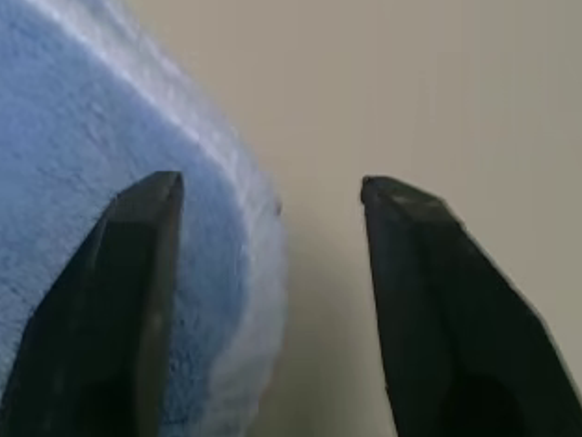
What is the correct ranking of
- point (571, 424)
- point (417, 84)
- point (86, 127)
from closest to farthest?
point (571, 424) → point (86, 127) → point (417, 84)

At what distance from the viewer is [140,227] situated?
106 mm

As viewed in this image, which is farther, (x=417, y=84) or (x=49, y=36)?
(x=417, y=84)

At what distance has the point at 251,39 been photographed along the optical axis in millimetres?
222

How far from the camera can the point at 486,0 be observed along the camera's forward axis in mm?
293

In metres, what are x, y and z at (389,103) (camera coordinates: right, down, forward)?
(0.032, -0.038, 0.246)

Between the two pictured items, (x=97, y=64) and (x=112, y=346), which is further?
(x=97, y=64)

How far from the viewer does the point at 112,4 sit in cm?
19.3

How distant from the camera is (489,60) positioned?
282mm

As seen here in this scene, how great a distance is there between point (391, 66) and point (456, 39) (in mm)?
38

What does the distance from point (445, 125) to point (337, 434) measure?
0.11 metres

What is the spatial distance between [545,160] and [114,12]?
0.17m

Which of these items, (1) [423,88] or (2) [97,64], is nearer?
(2) [97,64]

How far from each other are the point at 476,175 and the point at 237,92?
0.09 metres

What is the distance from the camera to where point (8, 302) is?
148mm

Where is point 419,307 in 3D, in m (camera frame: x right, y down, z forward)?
(0.017, 0.012, 0.103)

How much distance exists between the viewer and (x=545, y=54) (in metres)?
0.30

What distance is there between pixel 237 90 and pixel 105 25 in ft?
0.14

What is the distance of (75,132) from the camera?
0.543 ft

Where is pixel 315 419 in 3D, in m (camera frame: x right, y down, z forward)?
(0.006, 0.050, 0.194)

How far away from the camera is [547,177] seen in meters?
0.28

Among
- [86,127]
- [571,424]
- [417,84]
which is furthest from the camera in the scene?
[417,84]

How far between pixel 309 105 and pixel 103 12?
0.07m
